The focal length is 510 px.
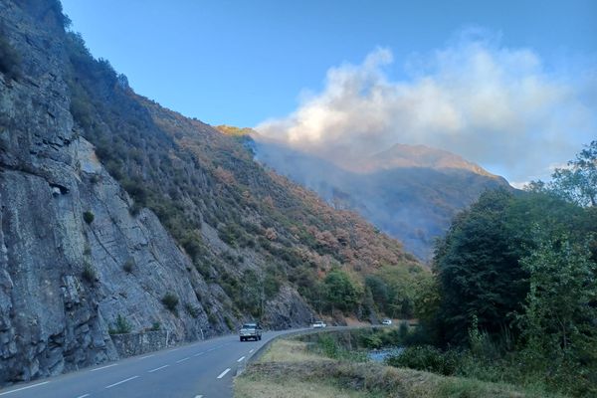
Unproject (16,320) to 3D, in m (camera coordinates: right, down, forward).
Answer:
(-9.58, 4.14, 17.44)

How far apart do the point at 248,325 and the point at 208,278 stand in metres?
17.6

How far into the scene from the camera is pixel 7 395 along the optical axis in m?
13.5

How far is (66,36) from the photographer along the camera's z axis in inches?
2365

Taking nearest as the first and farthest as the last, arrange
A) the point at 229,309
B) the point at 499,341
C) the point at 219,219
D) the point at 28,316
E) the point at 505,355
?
the point at 28,316 < the point at 505,355 < the point at 499,341 < the point at 229,309 < the point at 219,219

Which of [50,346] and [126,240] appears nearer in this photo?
[50,346]

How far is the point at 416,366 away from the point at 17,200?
17.5 m

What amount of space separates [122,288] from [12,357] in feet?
58.6

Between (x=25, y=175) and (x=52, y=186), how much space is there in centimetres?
441

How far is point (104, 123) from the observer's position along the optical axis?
56.4m

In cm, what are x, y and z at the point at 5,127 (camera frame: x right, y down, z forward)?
(-1259, -306, 2206)

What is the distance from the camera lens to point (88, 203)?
36188mm

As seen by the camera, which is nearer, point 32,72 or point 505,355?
point 505,355

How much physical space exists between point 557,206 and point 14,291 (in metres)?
28.4

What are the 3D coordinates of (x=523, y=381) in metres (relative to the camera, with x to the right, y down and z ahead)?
(5.77, 4.67, 13.13)

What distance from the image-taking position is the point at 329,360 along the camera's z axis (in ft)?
56.8

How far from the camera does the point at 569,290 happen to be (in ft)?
55.2

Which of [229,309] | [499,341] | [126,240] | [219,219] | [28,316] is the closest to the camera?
[28,316]

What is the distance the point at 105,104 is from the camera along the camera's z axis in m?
64.6

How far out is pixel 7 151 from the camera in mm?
21641

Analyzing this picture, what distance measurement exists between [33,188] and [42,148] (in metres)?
4.57

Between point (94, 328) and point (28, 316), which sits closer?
point (28, 316)

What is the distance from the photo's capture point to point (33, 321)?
1831 centimetres
